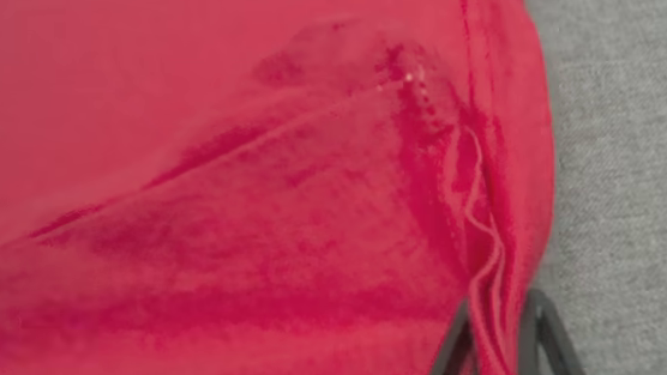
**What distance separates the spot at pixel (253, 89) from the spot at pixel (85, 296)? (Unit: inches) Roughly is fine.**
2

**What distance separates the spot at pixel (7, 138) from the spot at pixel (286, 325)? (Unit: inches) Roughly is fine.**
4

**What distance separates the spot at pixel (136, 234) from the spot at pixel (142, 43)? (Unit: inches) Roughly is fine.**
3

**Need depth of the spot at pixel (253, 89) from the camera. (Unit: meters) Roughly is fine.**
0.14

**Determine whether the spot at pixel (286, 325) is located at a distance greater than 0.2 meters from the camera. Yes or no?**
No.

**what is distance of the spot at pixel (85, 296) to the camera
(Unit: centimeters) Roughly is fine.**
13

